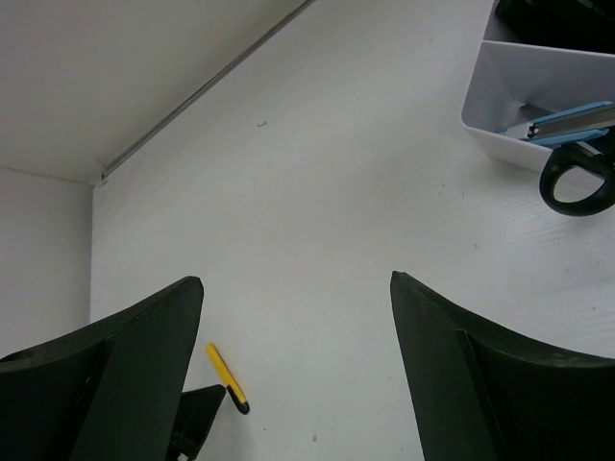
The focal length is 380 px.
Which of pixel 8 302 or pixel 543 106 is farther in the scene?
pixel 8 302

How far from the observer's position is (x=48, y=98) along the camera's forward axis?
1.892 feet

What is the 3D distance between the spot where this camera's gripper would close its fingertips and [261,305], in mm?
305

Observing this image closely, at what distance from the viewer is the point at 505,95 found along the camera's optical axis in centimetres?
26.8

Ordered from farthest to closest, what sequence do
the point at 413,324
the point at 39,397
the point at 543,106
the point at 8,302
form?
the point at 8,302 → the point at 543,106 → the point at 413,324 → the point at 39,397

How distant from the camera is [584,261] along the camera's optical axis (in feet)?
0.842

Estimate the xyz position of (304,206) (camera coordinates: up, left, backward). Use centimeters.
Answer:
(3.0, 0.6, -42.4)

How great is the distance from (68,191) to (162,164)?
0.344m

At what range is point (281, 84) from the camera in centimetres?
47.9

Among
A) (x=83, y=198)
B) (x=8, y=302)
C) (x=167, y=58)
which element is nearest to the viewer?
(x=167, y=58)

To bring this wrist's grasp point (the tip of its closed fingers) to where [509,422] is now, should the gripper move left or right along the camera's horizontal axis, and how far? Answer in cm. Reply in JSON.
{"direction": "right", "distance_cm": 3.8}

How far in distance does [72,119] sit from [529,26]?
0.675m

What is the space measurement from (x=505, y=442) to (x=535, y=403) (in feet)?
0.055

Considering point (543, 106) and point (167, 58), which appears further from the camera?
point (167, 58)

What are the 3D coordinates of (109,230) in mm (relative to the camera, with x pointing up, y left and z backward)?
(4, 390, -736)

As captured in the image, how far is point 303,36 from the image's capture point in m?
0.466

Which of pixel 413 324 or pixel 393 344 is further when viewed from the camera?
pixel 393 344

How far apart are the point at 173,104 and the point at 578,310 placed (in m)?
0.623

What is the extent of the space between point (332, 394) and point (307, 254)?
0.470 ft

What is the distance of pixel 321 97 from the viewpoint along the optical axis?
0.432 m

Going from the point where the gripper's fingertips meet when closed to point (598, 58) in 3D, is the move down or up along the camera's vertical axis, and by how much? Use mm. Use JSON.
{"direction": "up", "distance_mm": 108}

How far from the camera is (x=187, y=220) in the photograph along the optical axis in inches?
22.26

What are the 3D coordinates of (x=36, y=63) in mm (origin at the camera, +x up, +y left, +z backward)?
(231, 372, -513)

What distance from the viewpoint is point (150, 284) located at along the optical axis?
60.6 centimetres

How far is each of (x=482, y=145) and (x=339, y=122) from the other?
0.172 metres

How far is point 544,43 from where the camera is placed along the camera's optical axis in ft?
0.722

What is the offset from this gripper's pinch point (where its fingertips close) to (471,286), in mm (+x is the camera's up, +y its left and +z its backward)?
(-23, -134, -152)
